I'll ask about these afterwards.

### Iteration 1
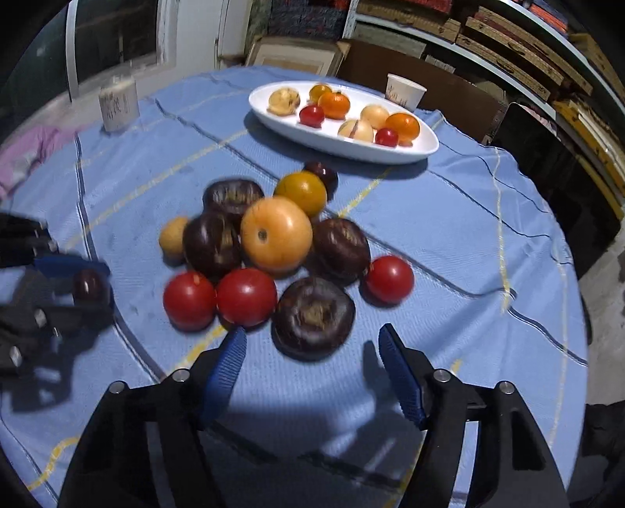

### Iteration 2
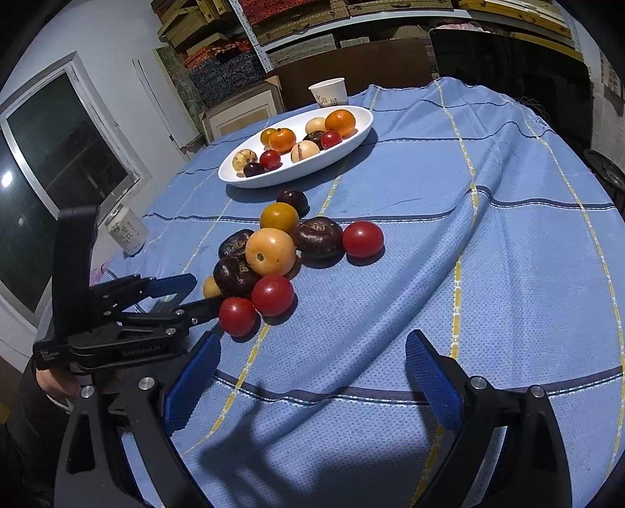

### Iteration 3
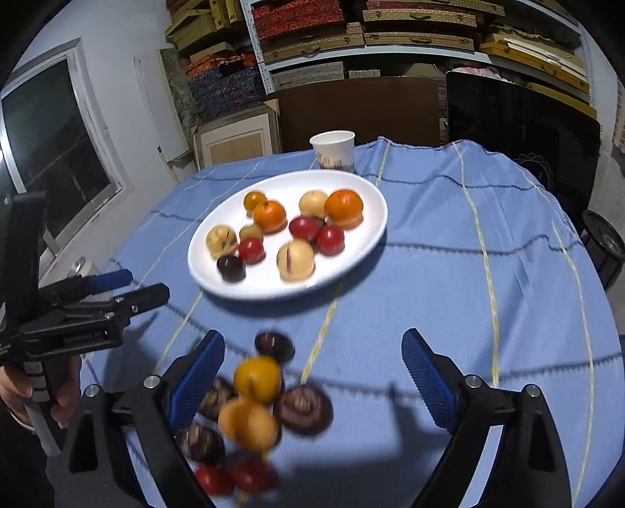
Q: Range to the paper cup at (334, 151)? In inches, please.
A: 13.4
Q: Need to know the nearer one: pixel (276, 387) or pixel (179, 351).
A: pixel (276, 387)
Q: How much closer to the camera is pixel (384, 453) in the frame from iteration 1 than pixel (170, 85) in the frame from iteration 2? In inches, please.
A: 38.1
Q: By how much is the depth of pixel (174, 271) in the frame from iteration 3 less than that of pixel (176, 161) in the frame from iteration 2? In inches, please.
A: 39.0
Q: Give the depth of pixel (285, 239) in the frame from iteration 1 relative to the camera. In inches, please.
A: 5.1
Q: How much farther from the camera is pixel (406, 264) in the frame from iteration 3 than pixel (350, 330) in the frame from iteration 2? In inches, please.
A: 3.6
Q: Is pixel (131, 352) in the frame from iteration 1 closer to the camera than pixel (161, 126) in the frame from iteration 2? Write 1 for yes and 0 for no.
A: 1
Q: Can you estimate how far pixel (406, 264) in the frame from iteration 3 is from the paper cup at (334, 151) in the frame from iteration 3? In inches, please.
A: 8.3
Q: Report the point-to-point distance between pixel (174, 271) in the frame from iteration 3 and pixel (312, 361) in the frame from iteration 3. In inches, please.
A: 9.9
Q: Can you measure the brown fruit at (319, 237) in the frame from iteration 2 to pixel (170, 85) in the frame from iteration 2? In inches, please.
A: 70.7
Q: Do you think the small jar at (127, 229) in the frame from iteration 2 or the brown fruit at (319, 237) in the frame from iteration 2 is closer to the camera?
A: brown fruit
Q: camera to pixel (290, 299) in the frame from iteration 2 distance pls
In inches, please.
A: 6.8
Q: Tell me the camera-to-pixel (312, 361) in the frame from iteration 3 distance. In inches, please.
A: 7.6
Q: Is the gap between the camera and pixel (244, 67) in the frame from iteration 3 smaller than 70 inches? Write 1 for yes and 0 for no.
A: 1
